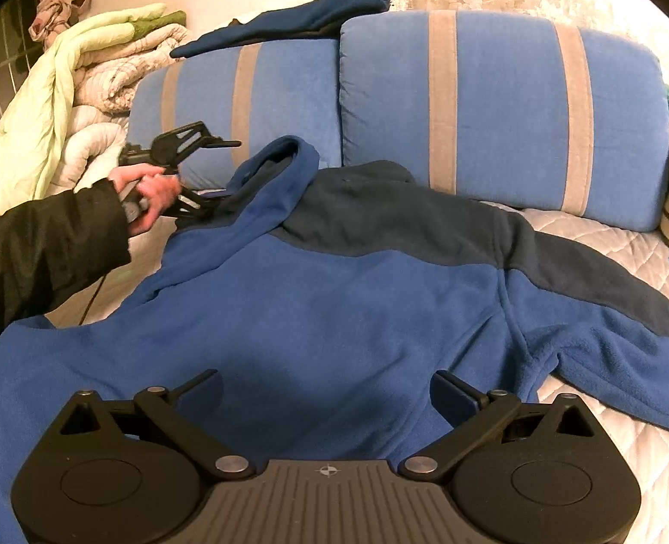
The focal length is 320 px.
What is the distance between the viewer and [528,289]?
0.943 feet

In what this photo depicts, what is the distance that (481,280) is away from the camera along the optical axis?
0.314 m

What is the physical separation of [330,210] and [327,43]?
35.7cm

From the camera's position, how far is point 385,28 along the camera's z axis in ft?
1.361

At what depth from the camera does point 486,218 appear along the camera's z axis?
1.199 feet

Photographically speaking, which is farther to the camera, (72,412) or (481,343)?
(481,343)

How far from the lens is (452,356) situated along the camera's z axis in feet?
0.822

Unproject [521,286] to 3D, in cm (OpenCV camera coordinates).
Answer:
(19.2, 1.2, 29.1)

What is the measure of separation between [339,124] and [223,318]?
1.286 feet

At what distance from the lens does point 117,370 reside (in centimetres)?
25.0

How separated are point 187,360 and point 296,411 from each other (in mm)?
124

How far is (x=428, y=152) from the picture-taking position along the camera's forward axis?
0.462m

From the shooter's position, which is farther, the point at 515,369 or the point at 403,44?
the point at 403,44

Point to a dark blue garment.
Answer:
(288, 21)

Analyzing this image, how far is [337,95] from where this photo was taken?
512mm

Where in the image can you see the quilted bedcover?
(623, 253)

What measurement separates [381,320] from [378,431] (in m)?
0.110

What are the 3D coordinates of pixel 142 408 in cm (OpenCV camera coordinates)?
(-5.1, 3.6, 6.9)

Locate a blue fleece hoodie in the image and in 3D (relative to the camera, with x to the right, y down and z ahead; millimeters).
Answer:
(331, 321), at (-3, 47, 301)

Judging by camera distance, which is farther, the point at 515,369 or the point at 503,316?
the point at 503,316
